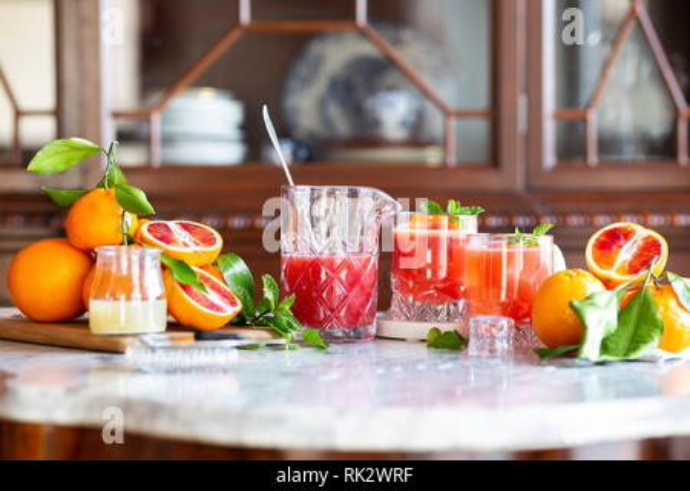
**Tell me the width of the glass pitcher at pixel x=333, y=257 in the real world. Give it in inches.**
3.5

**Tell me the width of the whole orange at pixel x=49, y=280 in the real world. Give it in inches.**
3.1

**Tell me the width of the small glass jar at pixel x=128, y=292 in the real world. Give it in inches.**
3.0

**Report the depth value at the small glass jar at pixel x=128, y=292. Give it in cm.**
124.0

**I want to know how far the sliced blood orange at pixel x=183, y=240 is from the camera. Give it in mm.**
1338

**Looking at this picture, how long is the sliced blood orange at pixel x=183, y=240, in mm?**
78

